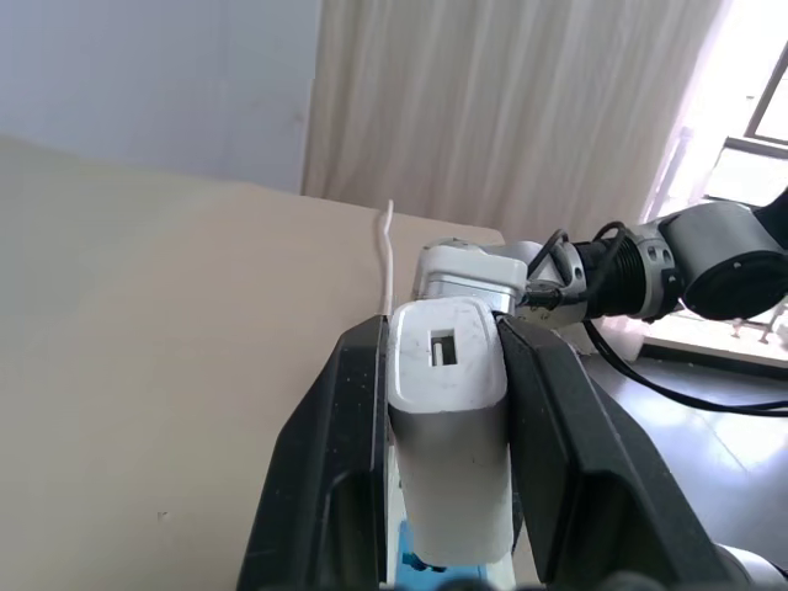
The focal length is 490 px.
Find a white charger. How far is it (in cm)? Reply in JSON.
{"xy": [445, 362], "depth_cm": 8.9}
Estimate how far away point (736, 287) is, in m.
0.30
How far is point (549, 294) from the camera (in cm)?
30.5
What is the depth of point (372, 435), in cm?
6.4
